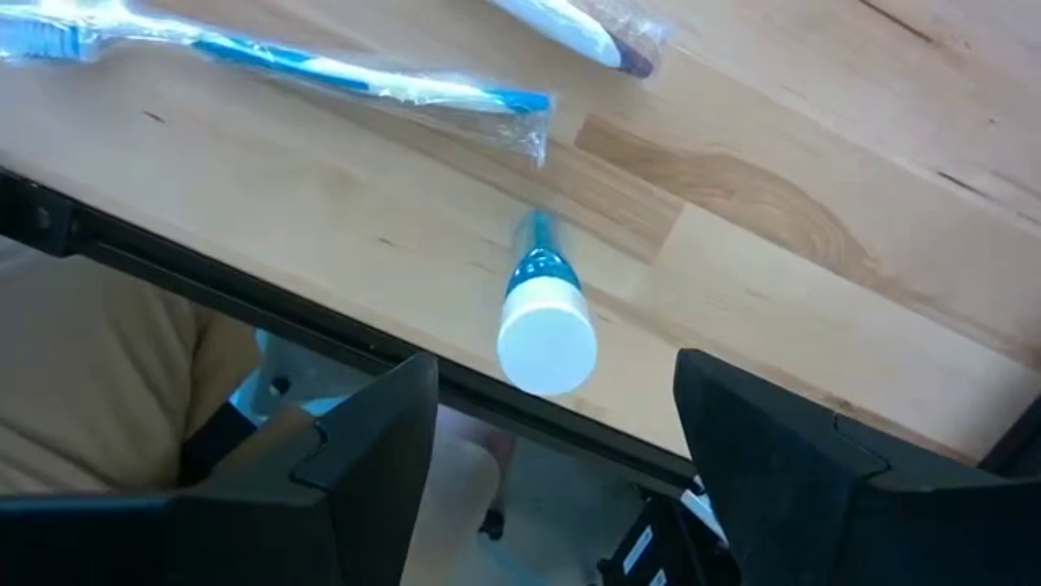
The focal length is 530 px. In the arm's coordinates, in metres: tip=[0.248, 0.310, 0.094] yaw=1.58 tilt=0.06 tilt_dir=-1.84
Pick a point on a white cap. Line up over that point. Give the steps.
White cap: at (547, 334)
Where the gripper would land: (566, 337)
Gap right in the picture ≈ -0.005 m
Gap up in the picture ≈ 0.000 m
Picture right, in the arm's axes = (cos(yaw), sin(yaw)) = (cos(1.58), sin(1.58)) = (-0.009, 1.000)
Picture up, in the arm's axes = (-sin(yaw), cos(yaw)) = (-1.000, -0.009)
Move = gap right × picture right + gap up × picture up = -0.005 × (-0.009, 1.000) + 0.000 × (-1.000, -0.009) = (0.000, -0.005) m
Target = tip + move = (0.248, 0.310) + (0.000, -0.005) = (0.248, 0.305) m
Length of the move = √(0.000² + (-0.005)²) = 0.005 m
Lined up before moving (within 0.02 m)? 0.005 < 0.02, so yes
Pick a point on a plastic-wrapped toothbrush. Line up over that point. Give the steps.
Plastic-wrapped toothbrush: at (52, 31)
Where the gripper would land: (566, 337)
Gap right in the picture ≈ -0.174 m
Gap up in the picture ≈ 0.076 m
Picture right, in the arm's axes = (cos(yaw), sin(yaw)) = (cos(1.58), sin(1.58)) = (-0.009, 1.000)
Picture up, in the arm's axes = (-sin(yaw), cos(yaw)) = (-1.000, -0.009)
Move = gap right × picture right + gap up × picture up = -0.174 × (-0.009, 1.000) + 0.076 × (-1.000, -0.009) = (-0.074, -0.175) m
Target = tip + move = (0.248, 0.310) + (-0.074, -0.175) = (0.174, 0.135) m
Length of the move = √((-0.074)² + (-0.175)²) = 0.190 m
Lined up before moving (within 0.02 m)? 0.190 ≥ 0.02, so no
